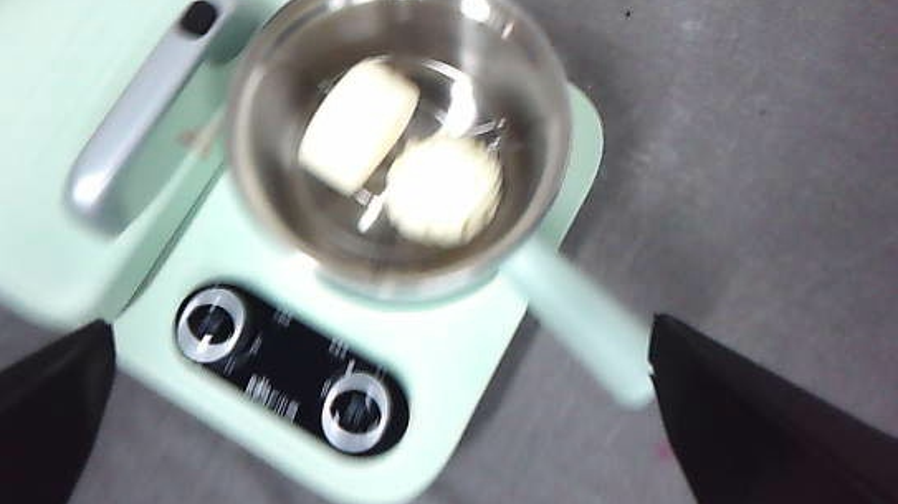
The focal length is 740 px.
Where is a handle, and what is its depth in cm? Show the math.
Pixel: (591, 323)
Endpoints: (564, 344), (613, 297)
Size in the image = √((613 - 564)² + (344 - 297)²) = 68 px
True size ≈ 3.0 cm
Distance from the camera = focal length · true size / size in the image = 740 · 3.0 / 68 = 32.6 cm
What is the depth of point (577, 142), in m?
0.407
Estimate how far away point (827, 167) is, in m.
0.452
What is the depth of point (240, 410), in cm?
38.0
